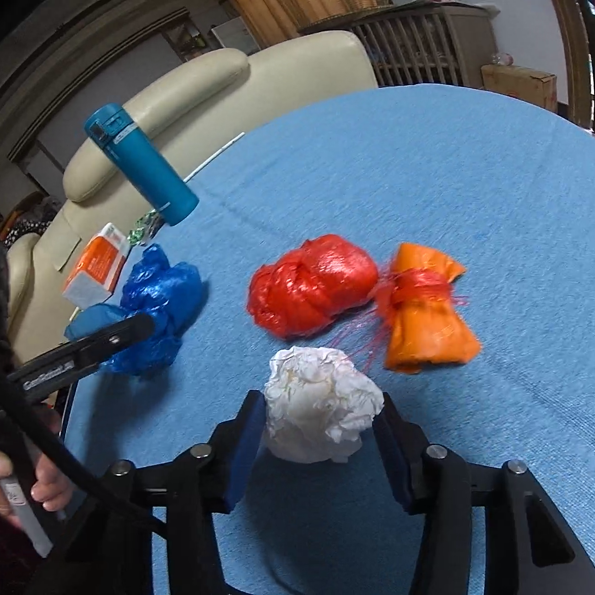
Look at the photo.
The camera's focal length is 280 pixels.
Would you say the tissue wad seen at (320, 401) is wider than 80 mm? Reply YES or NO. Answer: NO
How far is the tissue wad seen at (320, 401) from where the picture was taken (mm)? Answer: 103
